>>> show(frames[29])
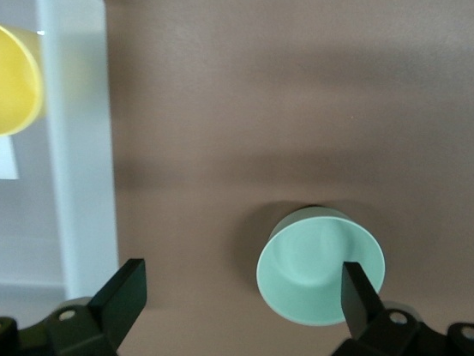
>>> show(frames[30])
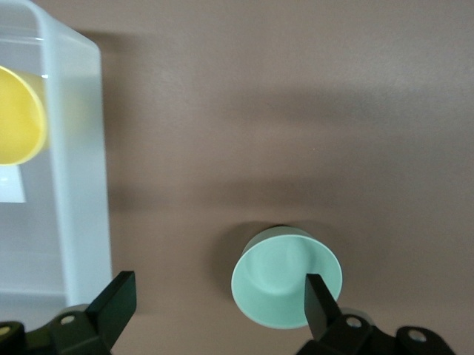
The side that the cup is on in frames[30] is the left.
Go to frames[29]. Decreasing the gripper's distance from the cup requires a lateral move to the left.
